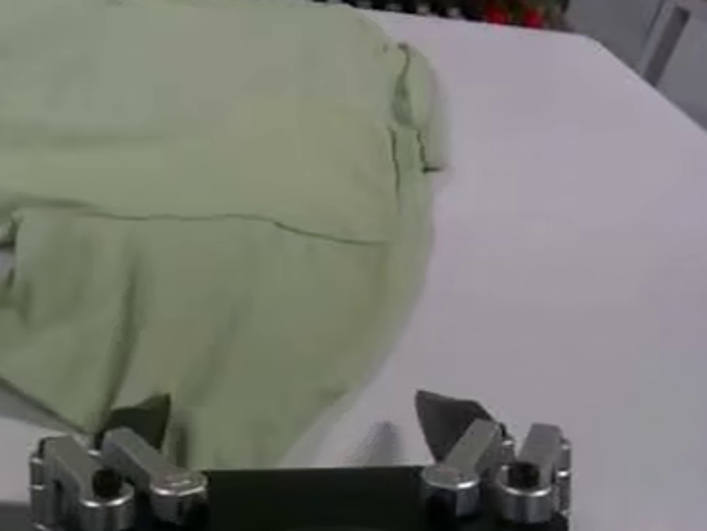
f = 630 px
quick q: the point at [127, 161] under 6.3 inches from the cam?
No
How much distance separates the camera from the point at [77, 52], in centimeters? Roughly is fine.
44
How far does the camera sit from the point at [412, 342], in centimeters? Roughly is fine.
27
